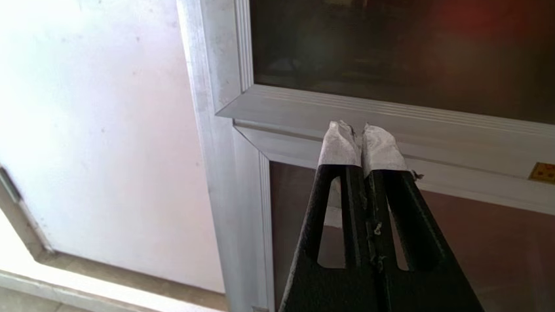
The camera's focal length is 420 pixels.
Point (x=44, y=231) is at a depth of 1101 mm.
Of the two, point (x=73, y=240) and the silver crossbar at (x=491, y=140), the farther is point (x=73, y=240).
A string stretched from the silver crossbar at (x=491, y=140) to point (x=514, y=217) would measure 88 mm.
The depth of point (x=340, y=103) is 332 mm.
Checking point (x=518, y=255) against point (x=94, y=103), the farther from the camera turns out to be point (x=94, y=103).
